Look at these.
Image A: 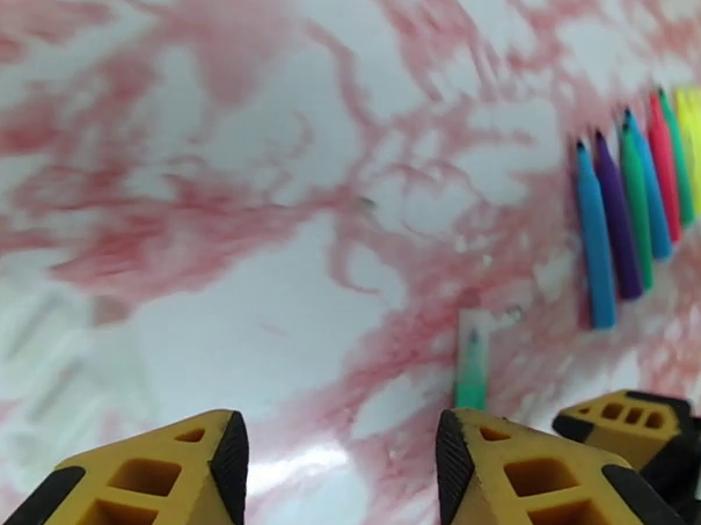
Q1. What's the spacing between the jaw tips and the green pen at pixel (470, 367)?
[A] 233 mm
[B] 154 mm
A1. [B] 154 mm

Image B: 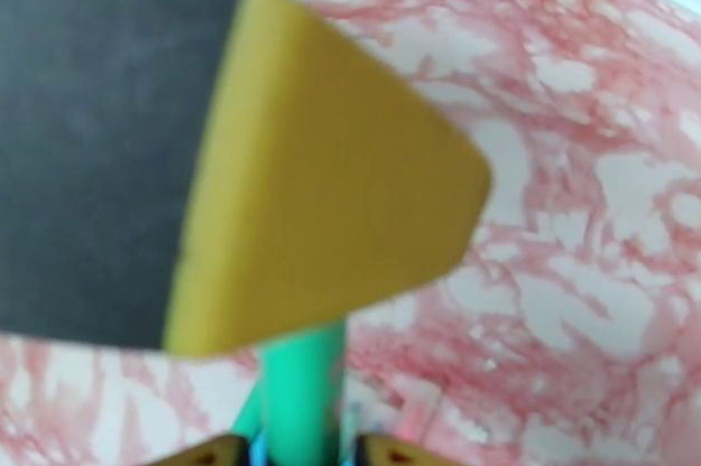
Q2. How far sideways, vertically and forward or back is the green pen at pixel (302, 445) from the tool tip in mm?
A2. Left by 3 mm / up by 15 mm / back by 6 mm

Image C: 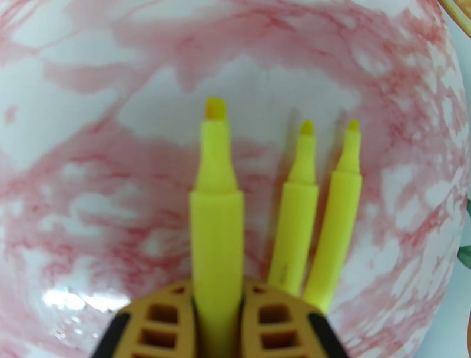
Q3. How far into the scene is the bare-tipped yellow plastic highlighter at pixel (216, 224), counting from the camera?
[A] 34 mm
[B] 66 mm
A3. [B] 66 mm

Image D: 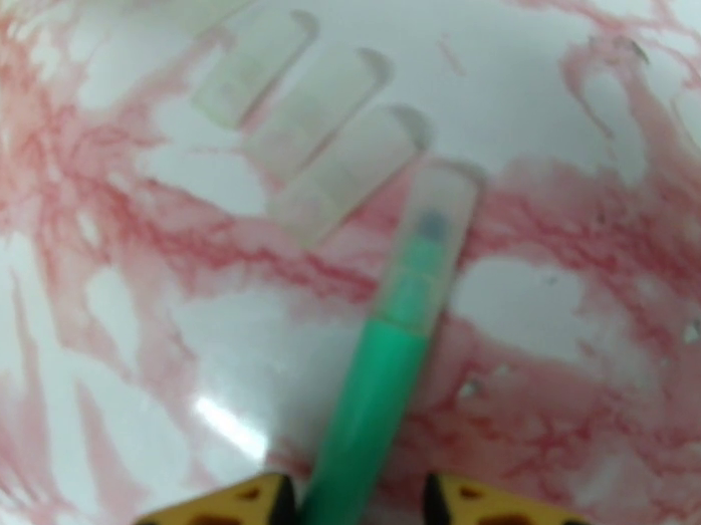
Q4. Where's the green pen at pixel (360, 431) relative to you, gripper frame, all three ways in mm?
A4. Left by 3 mm / up by 18 mm / forward by 5 mm

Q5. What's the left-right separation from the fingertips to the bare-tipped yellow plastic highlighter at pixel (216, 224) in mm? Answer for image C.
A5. Left by 4 mm

